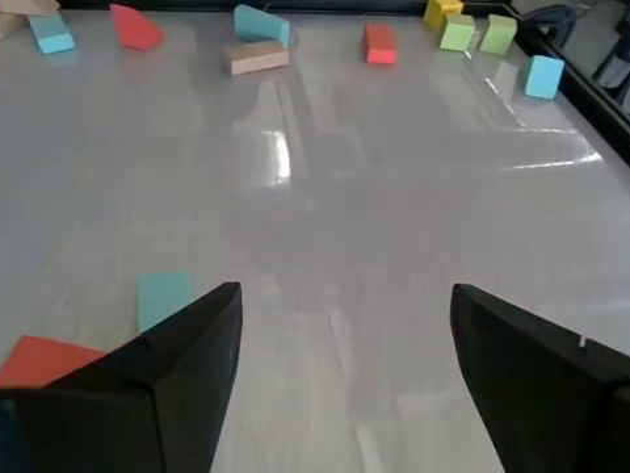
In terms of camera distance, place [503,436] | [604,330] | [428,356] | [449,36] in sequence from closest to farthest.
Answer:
[503,436] < [428,356] < [604,330] < [449,36]

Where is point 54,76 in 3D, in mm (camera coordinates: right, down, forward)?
(-244, -149, 388)

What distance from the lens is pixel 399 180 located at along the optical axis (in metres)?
0.34

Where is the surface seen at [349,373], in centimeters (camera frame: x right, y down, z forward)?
(1.9, 7.6, 23.9)

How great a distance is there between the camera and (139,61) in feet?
1.37

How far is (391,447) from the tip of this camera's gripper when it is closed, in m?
0.14

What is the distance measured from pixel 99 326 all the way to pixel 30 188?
0.13m

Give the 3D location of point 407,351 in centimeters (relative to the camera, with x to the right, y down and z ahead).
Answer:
(5.4, 6.7, 25.1)

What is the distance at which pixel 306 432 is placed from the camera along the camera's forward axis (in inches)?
8.51

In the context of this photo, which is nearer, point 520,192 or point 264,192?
point 264,192

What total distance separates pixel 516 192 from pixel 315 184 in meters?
0.16

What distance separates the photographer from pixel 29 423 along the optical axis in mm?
35

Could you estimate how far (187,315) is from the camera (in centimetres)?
8.3

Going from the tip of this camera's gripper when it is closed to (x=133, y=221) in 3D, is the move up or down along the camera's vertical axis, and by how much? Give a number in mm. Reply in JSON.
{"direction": "up", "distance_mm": 28}

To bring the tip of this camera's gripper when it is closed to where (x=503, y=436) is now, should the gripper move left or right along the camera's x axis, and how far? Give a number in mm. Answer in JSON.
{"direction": "right", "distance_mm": 30}

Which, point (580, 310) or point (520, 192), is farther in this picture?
point (520, 192)

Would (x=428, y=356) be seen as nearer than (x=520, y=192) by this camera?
Yes

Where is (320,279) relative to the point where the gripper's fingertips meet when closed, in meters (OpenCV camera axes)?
(-0.003, 0.010, 0.167)

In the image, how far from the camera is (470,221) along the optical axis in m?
0.32

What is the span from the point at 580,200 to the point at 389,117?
174 millimetres

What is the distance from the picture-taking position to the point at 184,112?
1.223ft

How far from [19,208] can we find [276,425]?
0.23 metres

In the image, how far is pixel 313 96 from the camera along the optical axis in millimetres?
407

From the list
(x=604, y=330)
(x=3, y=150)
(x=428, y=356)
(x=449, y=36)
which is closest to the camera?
(x=428, y=356)

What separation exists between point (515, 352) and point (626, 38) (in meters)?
2.49

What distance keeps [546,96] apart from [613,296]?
0.24m

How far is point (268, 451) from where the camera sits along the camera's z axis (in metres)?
0.21
